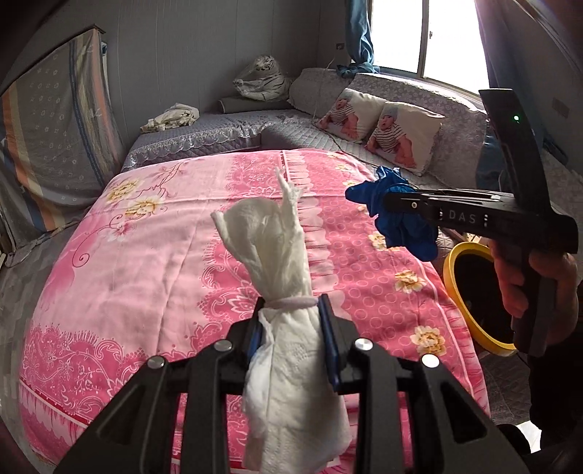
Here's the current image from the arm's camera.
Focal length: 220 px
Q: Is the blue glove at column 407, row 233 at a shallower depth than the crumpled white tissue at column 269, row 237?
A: no
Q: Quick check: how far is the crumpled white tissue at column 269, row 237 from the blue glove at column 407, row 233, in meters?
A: The distance is about 0.141 m.
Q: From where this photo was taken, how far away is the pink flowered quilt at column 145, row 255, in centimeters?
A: Maybe 30.1 cm.
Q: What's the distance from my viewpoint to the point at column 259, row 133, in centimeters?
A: Depth: 137.8 cm.
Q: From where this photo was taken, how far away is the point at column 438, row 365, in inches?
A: It's 2.4 in away.
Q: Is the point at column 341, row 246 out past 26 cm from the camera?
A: yes
